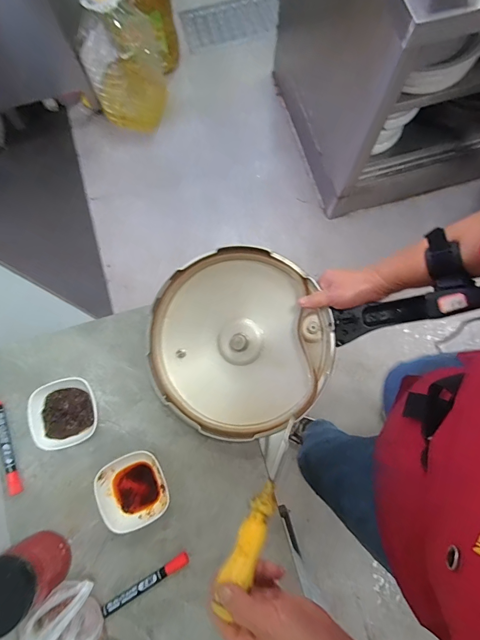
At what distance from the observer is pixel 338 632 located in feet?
1.13

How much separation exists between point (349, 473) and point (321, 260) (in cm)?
101.6

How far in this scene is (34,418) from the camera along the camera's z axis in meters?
0.57

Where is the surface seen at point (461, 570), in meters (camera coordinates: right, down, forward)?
(0.134, 0.151, 0.220)

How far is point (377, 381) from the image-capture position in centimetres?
133.1

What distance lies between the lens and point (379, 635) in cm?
113.2

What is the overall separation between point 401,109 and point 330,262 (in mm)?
585

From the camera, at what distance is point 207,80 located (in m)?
1.69

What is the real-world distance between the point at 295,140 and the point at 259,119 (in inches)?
7.31

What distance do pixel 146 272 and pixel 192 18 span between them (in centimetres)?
123.7

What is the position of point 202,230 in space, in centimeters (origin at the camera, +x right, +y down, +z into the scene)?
(-15.1, -35.9, 148.6)

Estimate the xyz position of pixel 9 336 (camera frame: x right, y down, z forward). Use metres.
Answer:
(-0.457, 0.033, 0.737)

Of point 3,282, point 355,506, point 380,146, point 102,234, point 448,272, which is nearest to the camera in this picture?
point 448,272

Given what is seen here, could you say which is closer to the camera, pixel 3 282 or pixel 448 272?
pixel 448 272

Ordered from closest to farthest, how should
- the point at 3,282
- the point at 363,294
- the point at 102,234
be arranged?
1. the point at 363,294
2. the point at 3,282
3. the point at 102,234

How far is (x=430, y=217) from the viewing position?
1.56m

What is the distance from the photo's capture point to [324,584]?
116.3 cm

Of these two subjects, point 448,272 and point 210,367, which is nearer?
point 448,272

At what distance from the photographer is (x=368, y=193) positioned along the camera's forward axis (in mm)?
1434

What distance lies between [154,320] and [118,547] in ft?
1.12

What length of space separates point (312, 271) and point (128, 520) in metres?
1.20

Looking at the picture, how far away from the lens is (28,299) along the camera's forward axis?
78.9 cm
